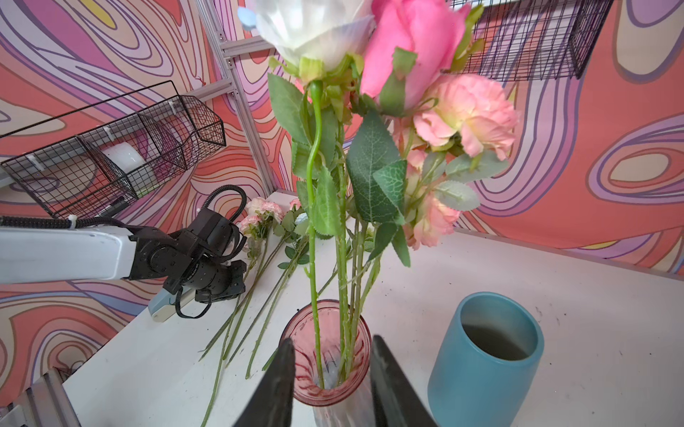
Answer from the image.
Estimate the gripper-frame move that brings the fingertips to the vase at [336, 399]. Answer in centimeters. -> right by 0.5 centimetres, down by 15.9 centimetres and forward by 6.6 centimetres
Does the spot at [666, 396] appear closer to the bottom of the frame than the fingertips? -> yes
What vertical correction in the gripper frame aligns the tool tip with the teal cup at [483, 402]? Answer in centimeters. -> down by 18.8 centimetres
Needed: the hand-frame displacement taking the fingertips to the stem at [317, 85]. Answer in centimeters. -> left by 0.9 centimetres, up by 8.8 centimetres and forward by 9.0 centimetres
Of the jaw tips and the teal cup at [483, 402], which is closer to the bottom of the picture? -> the teal cup at [483, 402]
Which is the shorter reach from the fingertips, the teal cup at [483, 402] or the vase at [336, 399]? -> the vase
